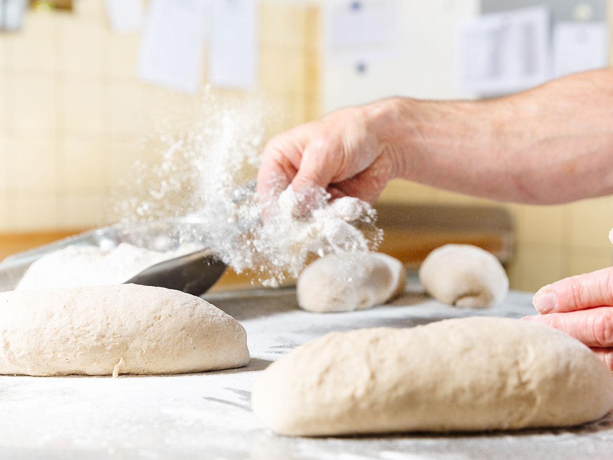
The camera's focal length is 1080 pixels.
how long is the shaped bread dough loaf located at (435, 380)
Roughly is fine. Tell me briefly. Answer: Estimated 234 mm.
Of the two, the shaped bread dough loaf located at (435, 380) and the small round dough ball located at (350, 281), which is closest to the camera? Answer in a sentence. Answer: That's the shaped bread dough loaf.
how long the small round dough ball located at (350, 281) in real life
Roughly is fine. Tell me briefly. Answer: Somewhere around 112 mm.
What's the straight distance from the shaped bread dough loaf located at (435, 380) over to the metal flour scoop located at (134, 234)? Roughly is fine. Tell me briefly. Answer: Approximately 489 mm.
